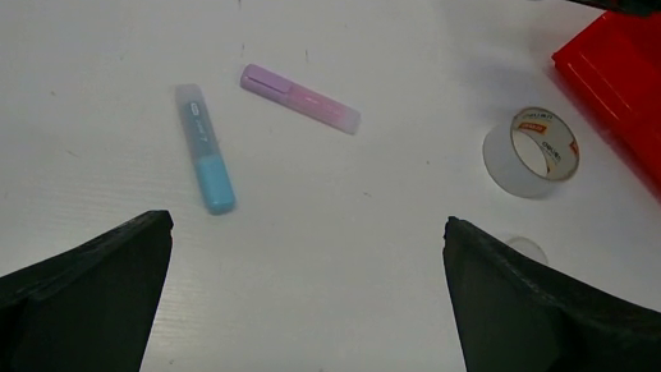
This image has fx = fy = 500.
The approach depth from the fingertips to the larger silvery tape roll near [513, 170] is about 23 centimetres.
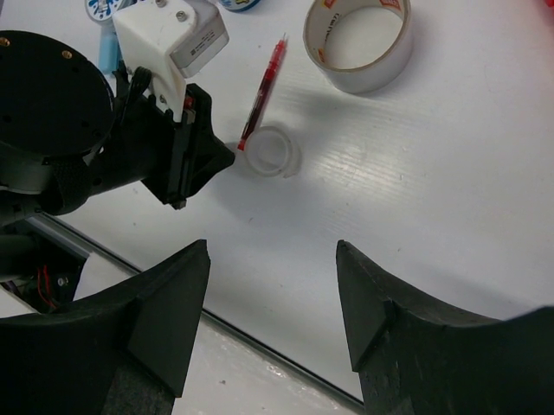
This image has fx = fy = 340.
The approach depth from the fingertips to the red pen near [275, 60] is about 25 centimetres.
